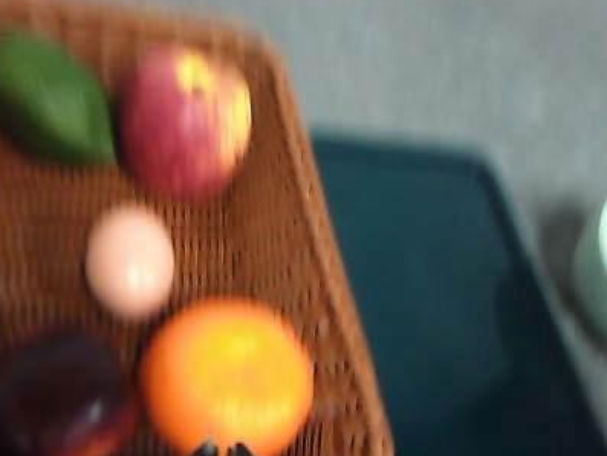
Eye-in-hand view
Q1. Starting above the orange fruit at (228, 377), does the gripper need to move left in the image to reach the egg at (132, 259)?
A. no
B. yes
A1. B

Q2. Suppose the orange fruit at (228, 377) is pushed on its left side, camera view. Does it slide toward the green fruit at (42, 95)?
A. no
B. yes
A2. A

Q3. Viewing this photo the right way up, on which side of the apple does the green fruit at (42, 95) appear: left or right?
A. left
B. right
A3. A

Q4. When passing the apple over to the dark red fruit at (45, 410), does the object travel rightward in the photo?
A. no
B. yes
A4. A

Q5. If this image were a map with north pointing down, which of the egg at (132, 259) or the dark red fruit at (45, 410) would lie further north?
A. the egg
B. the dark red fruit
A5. B

